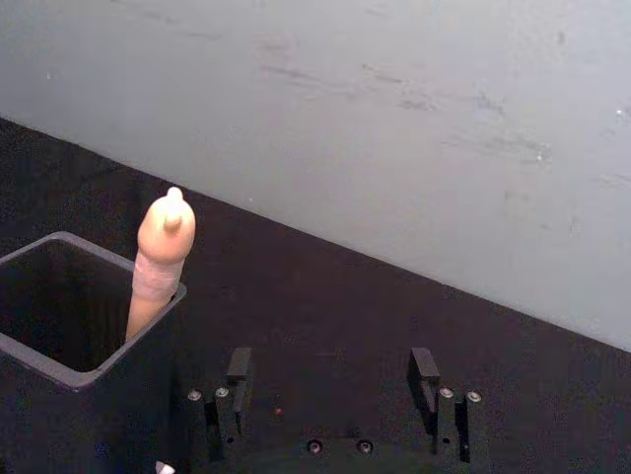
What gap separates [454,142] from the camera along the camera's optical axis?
0.353 m

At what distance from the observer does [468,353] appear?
0.328 meters

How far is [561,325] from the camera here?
401mm

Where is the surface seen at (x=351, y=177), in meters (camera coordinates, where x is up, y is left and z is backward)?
(0.062, -0.039, -0.399)

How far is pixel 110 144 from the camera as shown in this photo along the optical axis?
478 millimetres

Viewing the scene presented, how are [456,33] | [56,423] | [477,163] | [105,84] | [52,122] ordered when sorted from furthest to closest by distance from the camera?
[52,122]
[105,84]
[477,163]
[456,33]
[56,423]

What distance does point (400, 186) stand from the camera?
387mm

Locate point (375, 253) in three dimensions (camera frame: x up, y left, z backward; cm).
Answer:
(-1.8, -6.8, -43.0)

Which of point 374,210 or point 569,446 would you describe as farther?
point 374,210

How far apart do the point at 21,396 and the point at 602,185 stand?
410 mm

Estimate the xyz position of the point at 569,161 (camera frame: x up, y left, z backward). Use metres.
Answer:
(0.065, -0.220, -0.330)

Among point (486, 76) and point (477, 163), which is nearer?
point (486, 76)

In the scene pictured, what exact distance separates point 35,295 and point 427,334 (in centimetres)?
28.5

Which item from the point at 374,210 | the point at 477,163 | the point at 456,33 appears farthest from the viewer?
the point at 374,210

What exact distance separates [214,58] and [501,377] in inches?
15.51

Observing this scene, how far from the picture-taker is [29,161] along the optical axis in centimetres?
42.9

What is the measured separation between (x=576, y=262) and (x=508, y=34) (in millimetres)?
217

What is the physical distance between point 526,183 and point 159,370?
33.8 cm

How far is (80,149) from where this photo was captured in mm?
477

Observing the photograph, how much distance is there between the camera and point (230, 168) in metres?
0.439

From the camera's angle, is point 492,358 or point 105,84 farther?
point 105,84

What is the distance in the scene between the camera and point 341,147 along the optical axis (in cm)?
38.8

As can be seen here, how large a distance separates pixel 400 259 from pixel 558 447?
212 millimetres
